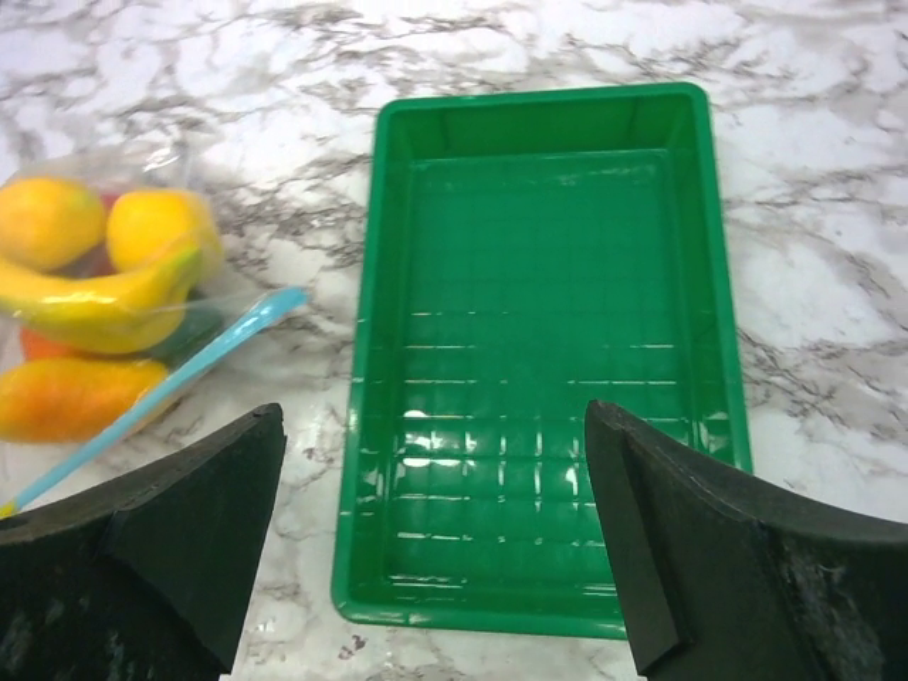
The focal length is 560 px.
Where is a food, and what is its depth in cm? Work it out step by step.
Location: (51, 219)
Endpoints: (53, 179), (53, 268)
Size in pixels = 268 - 179 = 89 px
Actual size ≈ 5.9 cm
Distance from the camera = focal length * actual size / size in pixels = 560 * 5.9 / 89 = 37.1 cm
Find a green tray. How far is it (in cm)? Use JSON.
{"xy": [546, 268], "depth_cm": 43.7}
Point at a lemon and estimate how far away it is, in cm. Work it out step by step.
Location: (152, 223)
Endpoints: (107, 226), (218, 236)
Size in pixels = sqrt((218 - 107)^2 + (236 - 226)^2) = 111 px
Actual size ≈ 7.3 cm
Distance from the camera = focal length * actual size / size in pixels = 560 * 7.3 / 111 = 36.8 cm
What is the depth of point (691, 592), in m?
0.084
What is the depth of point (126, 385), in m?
0.383
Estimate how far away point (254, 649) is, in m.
0.383
